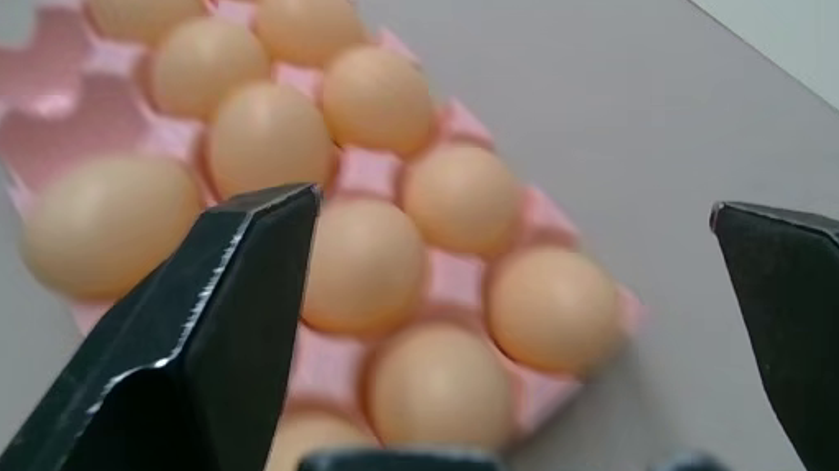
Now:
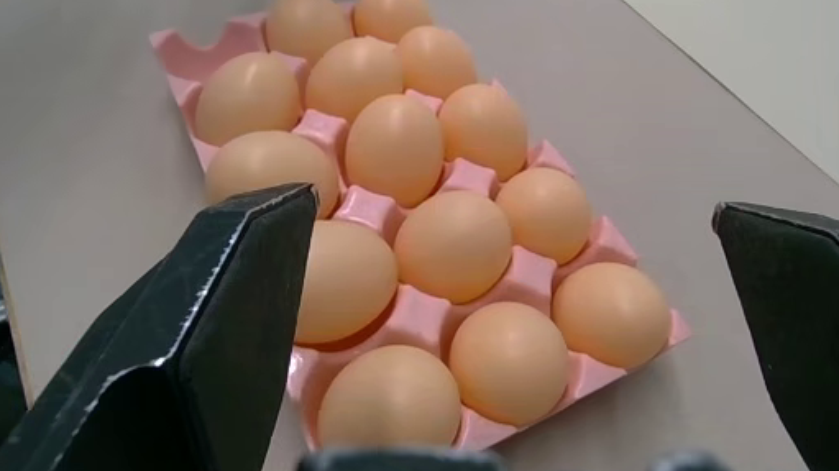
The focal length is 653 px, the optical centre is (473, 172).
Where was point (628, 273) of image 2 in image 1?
[568, 261]
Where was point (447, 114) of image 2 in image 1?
[330, 94]
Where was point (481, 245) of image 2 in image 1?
[389, 266]
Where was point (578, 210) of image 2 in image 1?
[502, 195]
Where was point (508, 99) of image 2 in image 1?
[403, 59]
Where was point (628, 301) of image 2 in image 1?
[571, 299]
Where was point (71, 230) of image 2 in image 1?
out of view
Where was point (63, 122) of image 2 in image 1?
out of view
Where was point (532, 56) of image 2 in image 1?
out of view
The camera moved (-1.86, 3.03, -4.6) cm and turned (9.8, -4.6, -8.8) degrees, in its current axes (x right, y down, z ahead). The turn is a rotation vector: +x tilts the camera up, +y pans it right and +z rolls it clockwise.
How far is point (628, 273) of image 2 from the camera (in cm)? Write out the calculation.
In image 1: (568, 261)
Lens distortion: small
Without the rotation = (568, 261) rotated by (-9.8, 4.6, 8.8) degrees = (603, 399)
Shift in y = 399 - 273 = 126 px
Pixels from centre = 399 - 172 = 227 px
Depth = (focal length * move down - pixels from centre * move ahead) / shift = (653 * 3.03 - 227 * (-4.6)) / 126 = (1978.59 - (-1044.2)) / 126 = 3022.79 / 126 = 24.0 cm
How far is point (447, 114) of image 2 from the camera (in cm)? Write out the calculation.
In image 1: (330, 94)
Lens distortion: small
Without the rotation = (330, 94) rotated by (-9.8, 4.6, 8.8) degrees = (390, 189)
Shift in y = 189 - 114 = 75 px
Pixels from centre = 189 - 172 = 17 px
Depth = (focal length * move down - pixels from centre * move ahead) / shift = (653 * 3.03 - 17 * (-4.6)) / 75 = (1978.59 - (-78.2)) / 75 = 2056.79 / 75 = 27.4 cm
